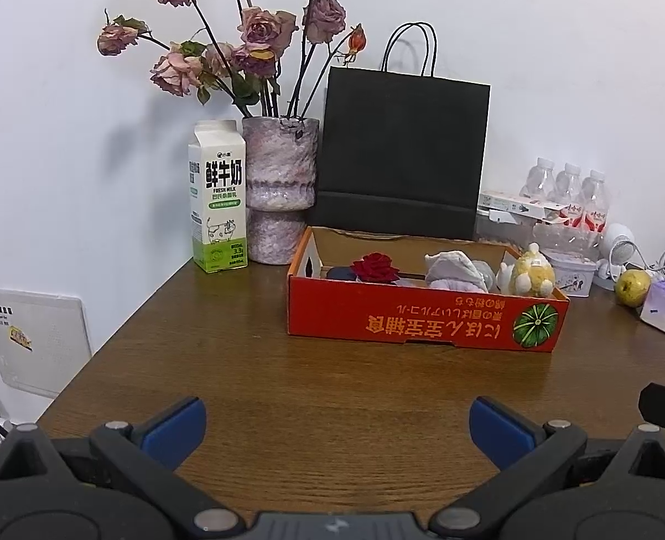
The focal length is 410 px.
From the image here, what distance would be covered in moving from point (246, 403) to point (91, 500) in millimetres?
299

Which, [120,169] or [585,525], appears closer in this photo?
[585,525]

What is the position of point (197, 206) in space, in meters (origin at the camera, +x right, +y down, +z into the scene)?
(-0.208, -0.101, 0.611)

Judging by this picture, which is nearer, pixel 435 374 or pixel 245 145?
pixel 435 374

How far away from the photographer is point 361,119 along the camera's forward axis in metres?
0.605

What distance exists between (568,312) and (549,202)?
0.191 m

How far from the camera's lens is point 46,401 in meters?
0.961

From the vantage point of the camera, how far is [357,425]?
323 millimetres

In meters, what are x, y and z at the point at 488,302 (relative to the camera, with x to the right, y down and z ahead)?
(0.172, 0.035, 0.431)

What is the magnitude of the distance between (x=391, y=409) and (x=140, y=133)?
696 millimetres

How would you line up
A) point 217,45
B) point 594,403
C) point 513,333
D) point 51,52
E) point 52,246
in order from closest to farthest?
point 594,403, point 513,333, point 217,45, point 51,52, point 52,246

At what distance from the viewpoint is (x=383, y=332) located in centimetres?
45.0

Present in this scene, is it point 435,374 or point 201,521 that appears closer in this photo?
point 201,521

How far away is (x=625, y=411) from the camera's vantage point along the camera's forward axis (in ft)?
1.102

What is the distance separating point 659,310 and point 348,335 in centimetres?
53.0

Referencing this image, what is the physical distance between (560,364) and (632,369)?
113 mm

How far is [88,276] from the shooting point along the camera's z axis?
829 mm

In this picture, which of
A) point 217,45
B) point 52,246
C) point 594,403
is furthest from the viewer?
point 52,246

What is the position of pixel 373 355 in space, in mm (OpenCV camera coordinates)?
(44, 90, 430)

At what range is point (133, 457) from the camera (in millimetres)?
75

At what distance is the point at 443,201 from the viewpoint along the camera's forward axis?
0.629 metres

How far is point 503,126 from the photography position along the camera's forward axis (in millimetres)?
690

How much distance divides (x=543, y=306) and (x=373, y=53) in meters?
0.514
